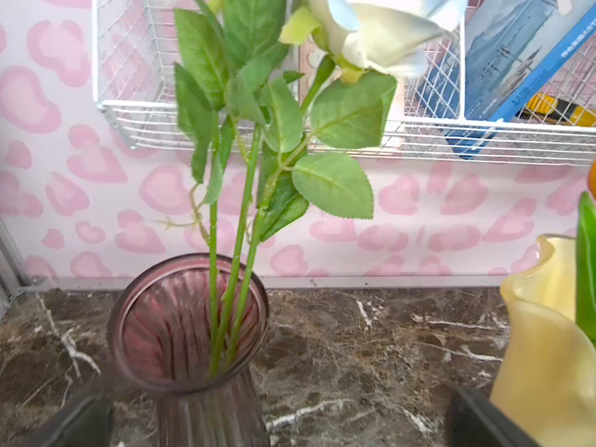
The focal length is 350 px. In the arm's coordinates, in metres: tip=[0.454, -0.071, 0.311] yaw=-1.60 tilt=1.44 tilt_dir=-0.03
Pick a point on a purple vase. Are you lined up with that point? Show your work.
Purple vase: pixel (190, 383)
Spot straight below the gripper: below the image
Error right in the image ≈ -0.048 m
Error up in the image ≈ 0.057 m
Image right, in the arm's axes = (cos(yaw), sin(yaw)) = (cos(-1.60), sin(-1.60)) = (-0.029, -1.000)
Image up, in the arm's axes = (-sin(yaw), cos(yaw)) = (1.000, -0.029)
Move = error right × image right + error up × image up = -0.048 × (-0.029, -1.000) + 0.057 × (1.000, -0.029) = (0.058, 0.046) m
New position = tip + move = (0.454, -0.071) + (0.058, 0.046) = (0.512, -0.025) m
Distance to move = √(0.058² + 0.046²) = 0.074 m
Lined up (within 0.02 m)? 0.074 ≥ 0.02, so no
